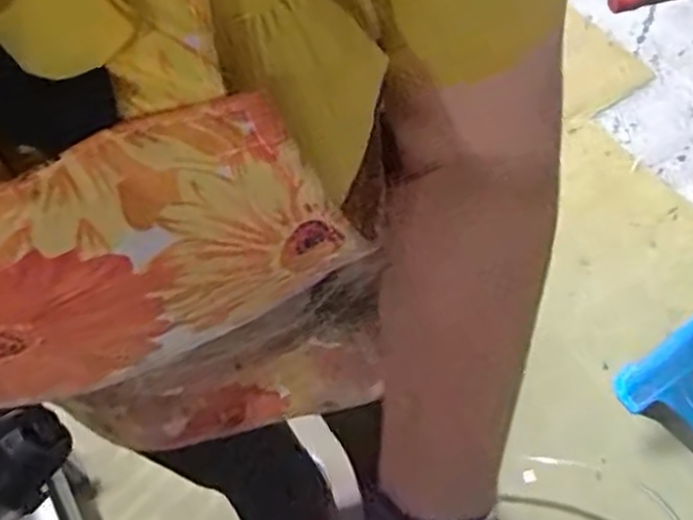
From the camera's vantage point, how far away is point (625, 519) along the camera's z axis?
3.594ft

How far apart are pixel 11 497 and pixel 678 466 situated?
1.03 metres

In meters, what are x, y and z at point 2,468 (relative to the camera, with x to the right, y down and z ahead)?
(-0.203, 0.123, 0.465)

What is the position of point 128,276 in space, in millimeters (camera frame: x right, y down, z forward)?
(-55, 3, 190)

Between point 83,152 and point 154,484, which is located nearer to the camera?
point 83,152

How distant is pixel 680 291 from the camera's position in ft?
4.32

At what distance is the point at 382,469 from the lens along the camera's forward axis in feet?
1.13

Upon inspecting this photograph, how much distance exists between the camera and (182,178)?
174 mm

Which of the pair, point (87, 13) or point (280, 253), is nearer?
point (87, 13)

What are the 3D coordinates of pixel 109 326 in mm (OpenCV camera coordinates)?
(-63, 17, 202)

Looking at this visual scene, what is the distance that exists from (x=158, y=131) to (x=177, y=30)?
0.02 meters

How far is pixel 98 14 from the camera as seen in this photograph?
5.70 inches

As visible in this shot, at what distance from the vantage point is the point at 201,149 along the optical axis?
165 mm

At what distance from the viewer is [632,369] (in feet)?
3.91

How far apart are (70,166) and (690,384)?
1.09 meters

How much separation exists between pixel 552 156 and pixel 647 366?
3.217ft

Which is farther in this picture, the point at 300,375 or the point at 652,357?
the point at 652,357

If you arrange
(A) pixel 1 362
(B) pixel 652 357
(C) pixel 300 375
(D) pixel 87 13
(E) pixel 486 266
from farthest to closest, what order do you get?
(B) pixel 652 357, (C) pixel 300 375, (E) pixel 486 266, (A) pixel 1 362, (D) pixel 87 13

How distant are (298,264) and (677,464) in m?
1.15

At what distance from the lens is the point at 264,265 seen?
0.661ft

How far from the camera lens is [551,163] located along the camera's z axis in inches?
11.79

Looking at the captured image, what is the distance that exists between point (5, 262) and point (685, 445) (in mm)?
1221

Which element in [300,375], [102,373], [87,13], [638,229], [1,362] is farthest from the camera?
[638,229]
